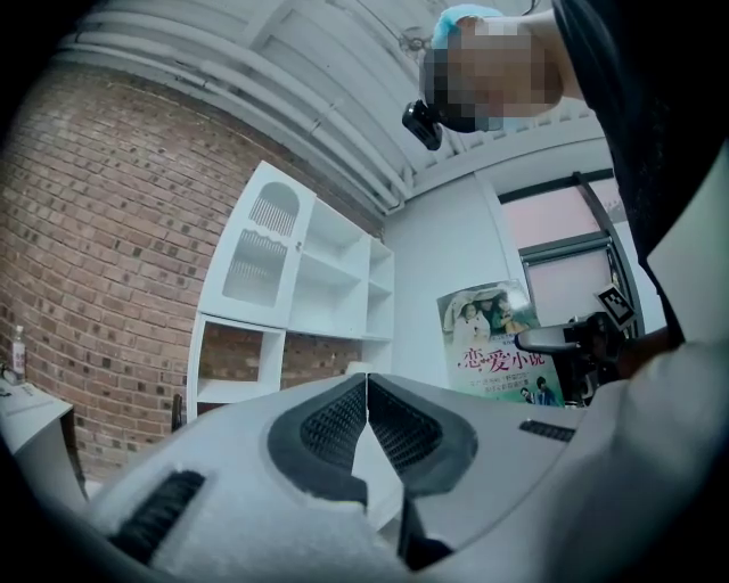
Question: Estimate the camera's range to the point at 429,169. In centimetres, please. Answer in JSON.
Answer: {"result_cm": 153.2}

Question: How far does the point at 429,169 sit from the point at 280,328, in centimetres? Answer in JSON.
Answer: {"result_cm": 197.9}

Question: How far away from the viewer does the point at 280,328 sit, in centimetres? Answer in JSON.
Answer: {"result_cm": 57.0}

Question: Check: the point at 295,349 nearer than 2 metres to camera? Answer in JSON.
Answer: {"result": true}

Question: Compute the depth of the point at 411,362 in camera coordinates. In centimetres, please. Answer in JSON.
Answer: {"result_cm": 127.6}

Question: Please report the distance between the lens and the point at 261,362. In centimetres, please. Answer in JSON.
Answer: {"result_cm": 65.9}

